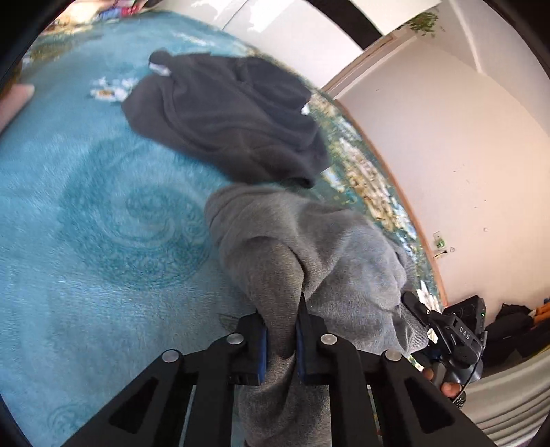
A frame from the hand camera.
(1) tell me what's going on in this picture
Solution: a black gripper is at a piece of grey fabric on a blue patterned bed cover, with a darker grey piece of clothing lying further back and another gripper off to the right.
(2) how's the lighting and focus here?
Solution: it's fairly well lit and mostly clear, though a bit soft in places.
(3) The point at (97, 213) and the spot at (212, 154): distance?
Solution: around 14.9 cm
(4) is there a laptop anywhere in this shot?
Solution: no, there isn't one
(5) Estimate depth: the spot at (420, 293).
Solution: around 49.8 cm
